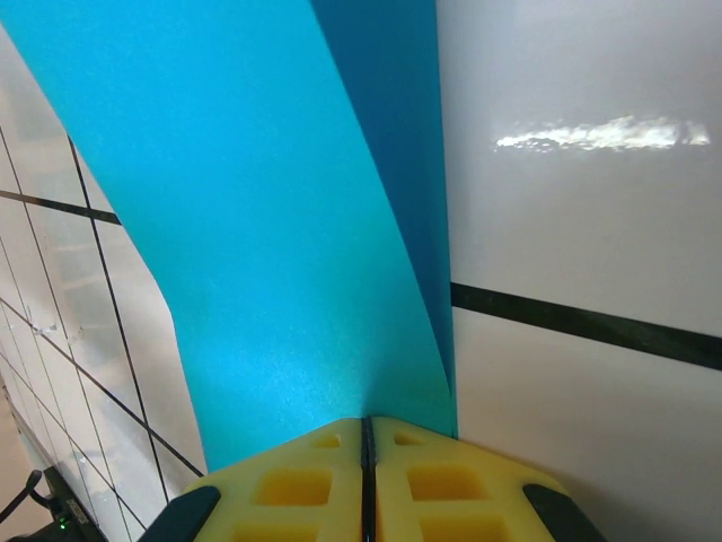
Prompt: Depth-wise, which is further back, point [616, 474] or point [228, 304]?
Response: point [228, 304]

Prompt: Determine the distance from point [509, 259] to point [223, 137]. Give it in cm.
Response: 5.7 centimeters

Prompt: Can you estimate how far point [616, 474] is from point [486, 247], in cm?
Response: 3.6 centimeters

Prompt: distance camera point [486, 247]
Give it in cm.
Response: 6.4 centimeters

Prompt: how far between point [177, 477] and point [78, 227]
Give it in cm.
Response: 11.6 centimeters

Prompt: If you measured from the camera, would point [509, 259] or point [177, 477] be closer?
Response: point [509, 259]

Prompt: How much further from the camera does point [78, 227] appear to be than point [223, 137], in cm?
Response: 10.1 centimeters

